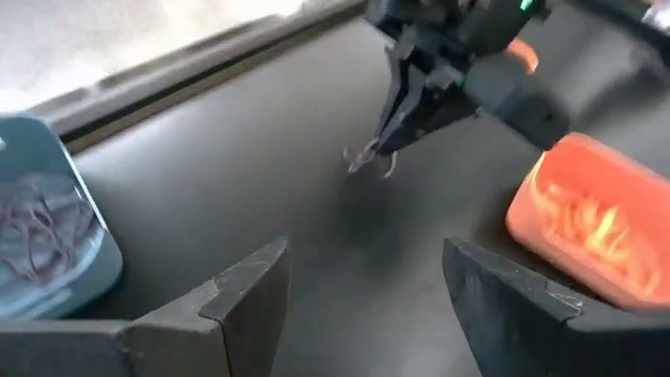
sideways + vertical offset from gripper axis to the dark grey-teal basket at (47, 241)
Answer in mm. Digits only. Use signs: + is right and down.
(-232, 67)
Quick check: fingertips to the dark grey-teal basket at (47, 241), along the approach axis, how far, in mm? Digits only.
130
